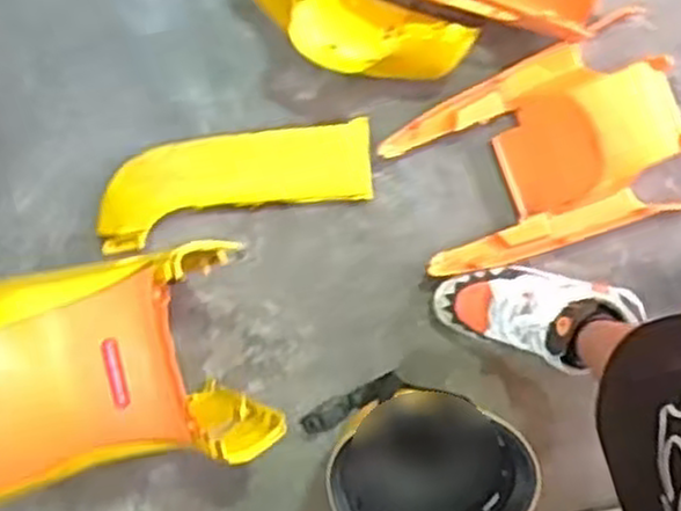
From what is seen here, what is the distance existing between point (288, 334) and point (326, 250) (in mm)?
128

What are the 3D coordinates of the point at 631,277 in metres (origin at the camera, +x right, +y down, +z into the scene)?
(0.388, 0.029, 1.178)

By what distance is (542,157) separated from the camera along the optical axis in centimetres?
114.0

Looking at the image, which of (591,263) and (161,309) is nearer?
(161,309)

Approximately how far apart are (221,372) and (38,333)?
0.31 m

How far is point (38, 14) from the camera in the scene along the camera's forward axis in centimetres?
116.6

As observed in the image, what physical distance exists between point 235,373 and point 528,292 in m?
0.43

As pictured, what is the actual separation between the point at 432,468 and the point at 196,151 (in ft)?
1.73

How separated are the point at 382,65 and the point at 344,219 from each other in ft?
0.72

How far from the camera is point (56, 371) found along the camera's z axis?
1015 mm

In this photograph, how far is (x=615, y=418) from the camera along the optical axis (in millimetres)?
763

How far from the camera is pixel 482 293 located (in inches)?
45.13

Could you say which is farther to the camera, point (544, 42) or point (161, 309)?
point (544, 42)

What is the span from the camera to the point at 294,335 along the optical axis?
1204 mm

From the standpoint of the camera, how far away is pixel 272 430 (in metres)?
1.07

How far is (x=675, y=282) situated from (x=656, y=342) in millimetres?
481

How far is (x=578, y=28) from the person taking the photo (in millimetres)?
1080

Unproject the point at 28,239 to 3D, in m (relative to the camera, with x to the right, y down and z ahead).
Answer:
(-0.438, -0.023, 1.194)

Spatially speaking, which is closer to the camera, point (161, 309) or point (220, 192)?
point (161, 309)

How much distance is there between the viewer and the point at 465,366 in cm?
119.8

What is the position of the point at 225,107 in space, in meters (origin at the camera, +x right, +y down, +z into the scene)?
(-0.160, -0.206, 1.194)
